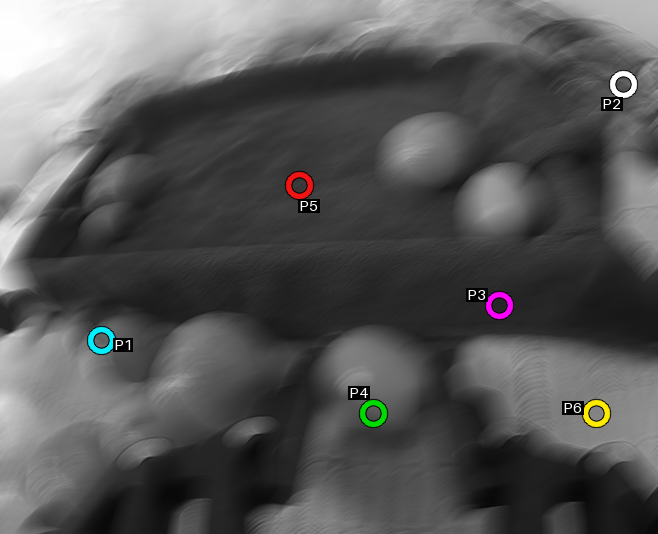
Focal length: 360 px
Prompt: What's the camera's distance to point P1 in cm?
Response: 13.3 cm

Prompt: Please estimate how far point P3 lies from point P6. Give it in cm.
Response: 5.7 cm

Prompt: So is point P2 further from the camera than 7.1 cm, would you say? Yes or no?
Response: yes

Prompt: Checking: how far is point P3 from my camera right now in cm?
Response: 11.3 cm

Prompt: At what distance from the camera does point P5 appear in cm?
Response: 19.8 cm

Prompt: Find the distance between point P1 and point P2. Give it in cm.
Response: 35.9 cm

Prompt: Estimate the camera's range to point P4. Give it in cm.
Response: 9.7 cm

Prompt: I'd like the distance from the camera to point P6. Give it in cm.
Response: 9.5 cm

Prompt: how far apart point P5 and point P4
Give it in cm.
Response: 13.7 cm

